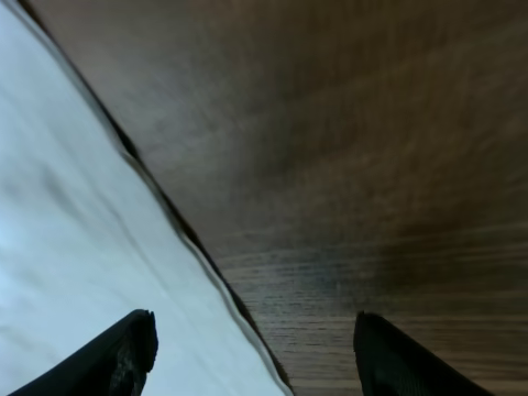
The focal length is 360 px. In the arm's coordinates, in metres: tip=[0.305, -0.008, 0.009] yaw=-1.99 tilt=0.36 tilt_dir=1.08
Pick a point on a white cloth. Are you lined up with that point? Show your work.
White cloth: pixel (50, 249)
Going straight down, the gripper lands at: (281, 277)
Offset right in the picture ≈ -0.107 m
Offset up in the picture ≈ -0.014 m (as if seen from straight overhead; perspective puts the point's pixel above the landing spot)
Picture right, in the arm's axes = (cos(yaw), sin(yaw)) = (cos(-1.99), sin(-1.99)) = (-0.407, -0.913)
Picture up, in the arm's axes = (-sin(yaw), cos(yaw)) = (0.913, -0.407)
Move = offset right × picture right + offset up × picture up = -0.107 × (-0.407, -0.913) + (-0.014) × (0.913, -0.407) = (0.031, 0.103) m
Goal = tip + move = (0.305, -0.008) + (0.031, 0.103) = (0.336, 0.095) m
Distance to move = √(0.031² + 0.103²) = 0.108 m
Lined up (within 0.02 m)? 0.108 ≥ 0.02, so no
